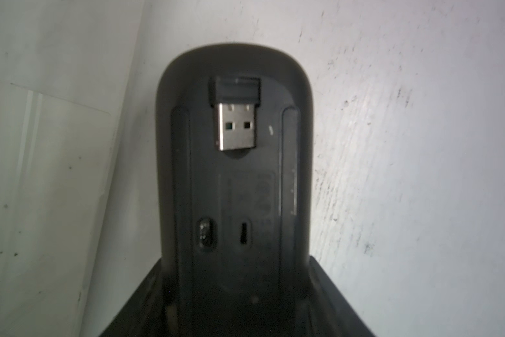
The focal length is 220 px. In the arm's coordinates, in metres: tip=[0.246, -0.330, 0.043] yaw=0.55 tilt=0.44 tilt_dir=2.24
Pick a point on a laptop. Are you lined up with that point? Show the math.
Laptop: pixel (36, 17)
Going straight down, the gripper lands at: (240, 266)
Error right in the image ≈ -0.112 m
Error up in the image ≈ 0.113 m
Image right, in the arm's axes = (cos(yaw), sin(yaw)) = (cos(0.55), sin(0.55)) = (0.853, 0.523)
Image up, in the arm's axes = (-sin(yaw), cos(yaw)) = (-0.523, 0.853)
Move = error right · image right + error up · image up = -0.112 · (0.853, 0.523) + 0.113 · (-0.523, 0.853) = (-0.155, 0.038) m
Goal = tip + move = (0.246, -0.330) + (-0.155, 0.038) = (0.091, -0.292) m
Length of the move = √((-0.155)² + 0.038²) = 0.160 m
Lined up (within 0.02 m)? 0.160 ≥ 0.02, so no
